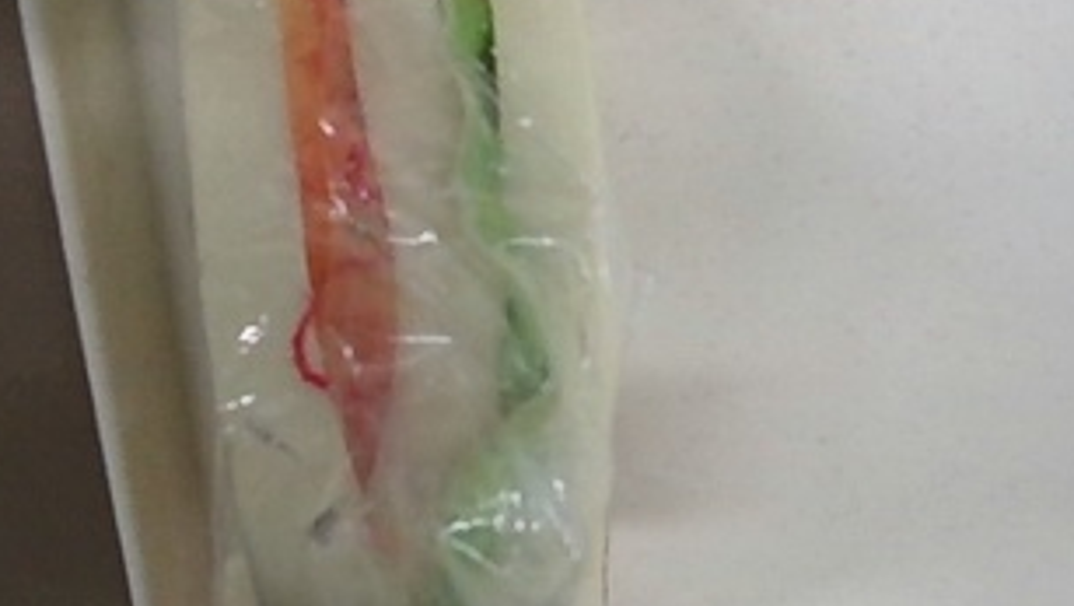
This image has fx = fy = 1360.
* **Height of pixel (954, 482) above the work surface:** 0.0cm.
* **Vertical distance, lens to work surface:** 20.3cm.
